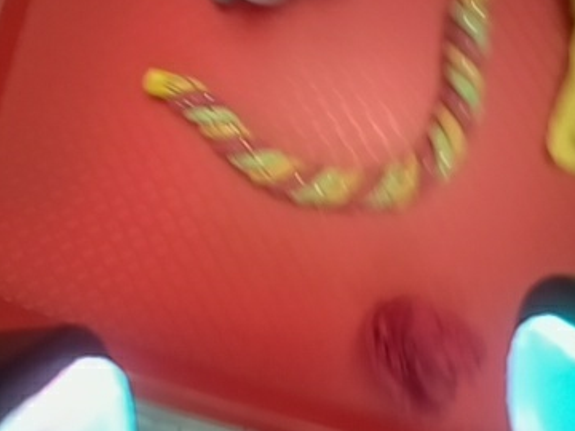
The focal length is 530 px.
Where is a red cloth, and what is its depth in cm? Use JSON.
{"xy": [422, 348], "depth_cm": 21.0}
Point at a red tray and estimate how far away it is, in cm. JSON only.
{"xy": [77, 205], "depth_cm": 24.5}
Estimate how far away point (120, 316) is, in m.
0.243
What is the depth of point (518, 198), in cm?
24.6
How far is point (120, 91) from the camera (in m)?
0.247
